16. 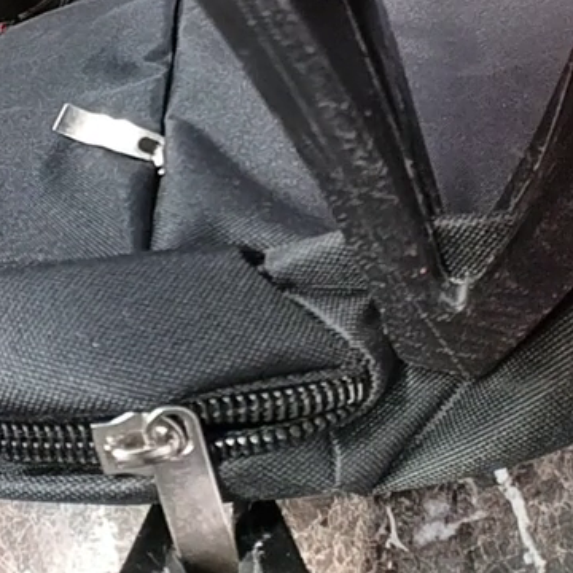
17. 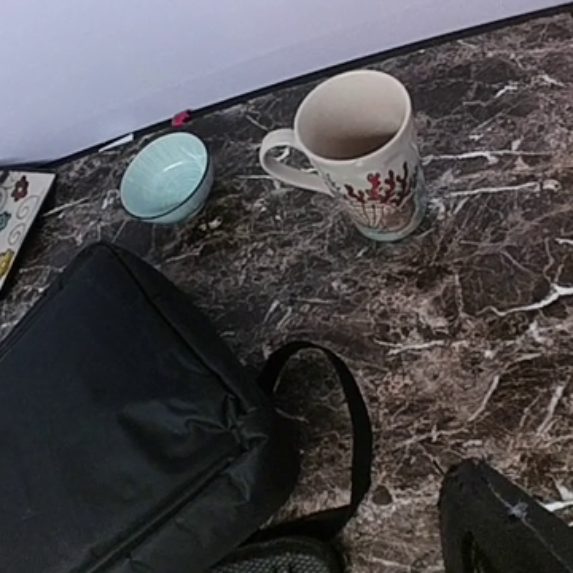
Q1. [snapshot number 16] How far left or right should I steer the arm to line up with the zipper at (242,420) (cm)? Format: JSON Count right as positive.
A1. {"right_cm": 0.4}

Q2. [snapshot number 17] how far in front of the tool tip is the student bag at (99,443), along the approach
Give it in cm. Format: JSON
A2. {"result_cm": 21.5}

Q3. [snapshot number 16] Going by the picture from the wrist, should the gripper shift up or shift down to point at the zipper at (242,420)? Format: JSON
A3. {"result": "up"}

